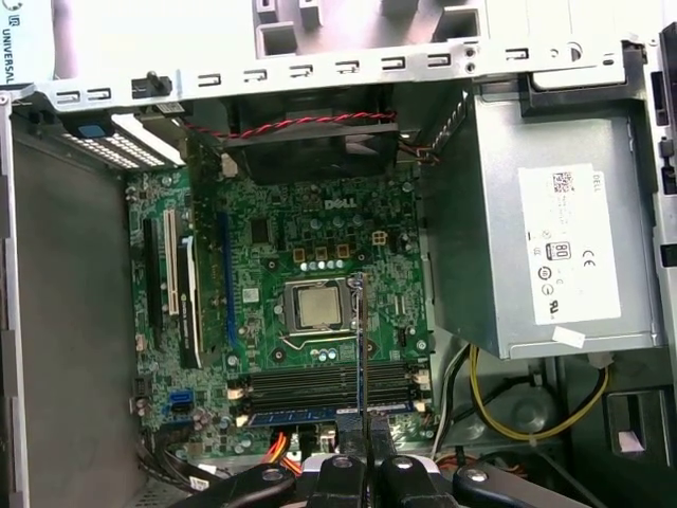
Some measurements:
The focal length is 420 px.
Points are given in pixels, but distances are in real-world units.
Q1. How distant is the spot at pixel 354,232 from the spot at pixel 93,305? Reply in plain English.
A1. Just about 8.1 inches.

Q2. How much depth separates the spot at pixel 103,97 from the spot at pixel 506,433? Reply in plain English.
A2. Looks like 4.3 inches.

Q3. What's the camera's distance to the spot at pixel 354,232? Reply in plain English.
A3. Around 13.8 inches.

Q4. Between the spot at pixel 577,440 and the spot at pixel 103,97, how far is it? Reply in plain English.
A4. I'd say 15.3 inches.

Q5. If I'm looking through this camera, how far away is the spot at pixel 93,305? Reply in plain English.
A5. 11.9 inches from the camera.

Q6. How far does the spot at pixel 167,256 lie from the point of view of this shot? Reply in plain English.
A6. Roughly 13.4 inches.

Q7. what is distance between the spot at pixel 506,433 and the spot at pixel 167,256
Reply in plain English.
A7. About 11.6 inches, straight-line.

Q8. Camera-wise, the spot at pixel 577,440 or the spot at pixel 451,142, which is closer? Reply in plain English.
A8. The spot at pixel 451,142, by the look of it.

